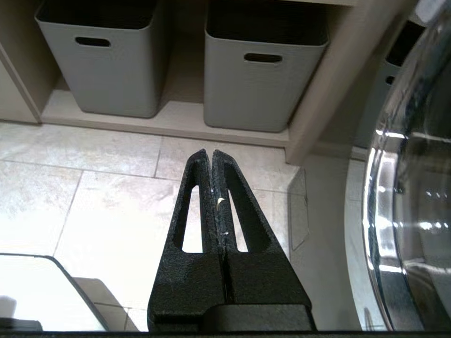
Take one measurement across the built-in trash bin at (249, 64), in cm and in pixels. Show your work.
Actual size ≈ 23.5 cm
Endpoints: (204, 64), (315, 66)
Size in the image = √((315 − 204)² + (66 − 64)²) = 111 px
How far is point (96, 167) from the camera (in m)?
0.842
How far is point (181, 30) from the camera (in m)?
1.056
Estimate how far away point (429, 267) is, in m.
0.336
